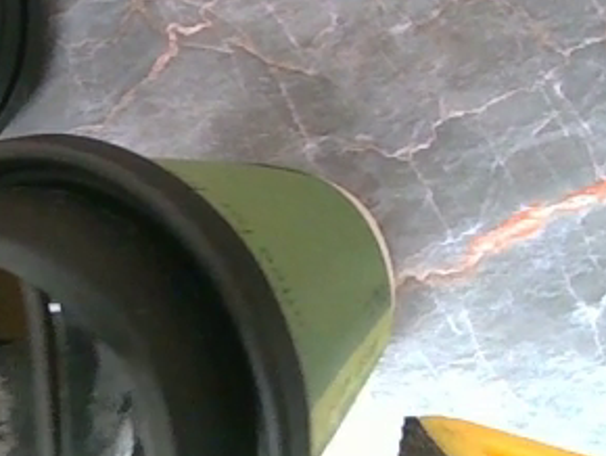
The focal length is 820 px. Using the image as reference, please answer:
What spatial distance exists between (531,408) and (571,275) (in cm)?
3.5

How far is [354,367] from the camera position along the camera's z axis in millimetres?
171

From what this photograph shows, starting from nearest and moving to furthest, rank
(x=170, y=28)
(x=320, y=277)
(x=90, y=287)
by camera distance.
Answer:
1. (x=90, y=287)
2. (x=320, y=277)
3. (x=170, y=28)

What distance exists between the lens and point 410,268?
220 mm

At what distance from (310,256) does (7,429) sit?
61mm

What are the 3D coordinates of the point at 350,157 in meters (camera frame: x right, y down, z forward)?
(0.012, -0.019, 0.221)

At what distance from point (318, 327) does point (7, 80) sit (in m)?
0.140

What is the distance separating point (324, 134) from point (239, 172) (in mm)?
52

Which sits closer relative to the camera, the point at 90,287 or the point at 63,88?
the point at 90,287

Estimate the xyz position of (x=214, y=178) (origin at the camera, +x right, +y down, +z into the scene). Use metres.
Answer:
(-0.016, -0.009, 0.148)

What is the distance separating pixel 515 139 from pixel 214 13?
89mm

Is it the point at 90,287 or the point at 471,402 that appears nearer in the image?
the point at 90,287

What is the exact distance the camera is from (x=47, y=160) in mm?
122

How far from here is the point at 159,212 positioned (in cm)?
11.7

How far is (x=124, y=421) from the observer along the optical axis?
0.369ft

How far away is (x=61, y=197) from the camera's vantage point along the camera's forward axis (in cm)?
11.8

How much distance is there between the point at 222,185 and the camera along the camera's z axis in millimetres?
145

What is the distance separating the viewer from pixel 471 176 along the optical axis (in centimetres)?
21.1

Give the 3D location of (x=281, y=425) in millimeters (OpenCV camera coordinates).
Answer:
(-3, 27, 118)

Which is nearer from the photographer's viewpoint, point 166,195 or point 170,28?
point 166,195

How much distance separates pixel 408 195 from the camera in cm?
21.7

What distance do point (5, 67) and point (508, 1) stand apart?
13.8cm

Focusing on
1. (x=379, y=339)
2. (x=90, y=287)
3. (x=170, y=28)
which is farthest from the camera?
(x=170, y=28)
